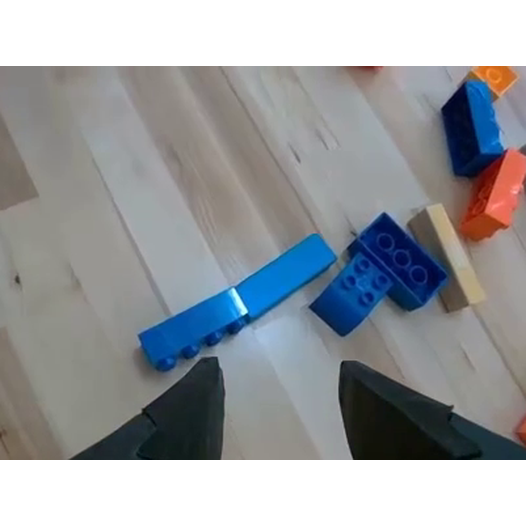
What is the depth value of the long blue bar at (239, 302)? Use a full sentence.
The scene depth at the long blue bar at (239, 302) is 27.2 cm.
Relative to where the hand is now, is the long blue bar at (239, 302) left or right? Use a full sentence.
For alignment with the long blue bar at (239, 302), the direction of travel is left.
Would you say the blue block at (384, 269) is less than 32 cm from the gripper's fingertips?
Yes.
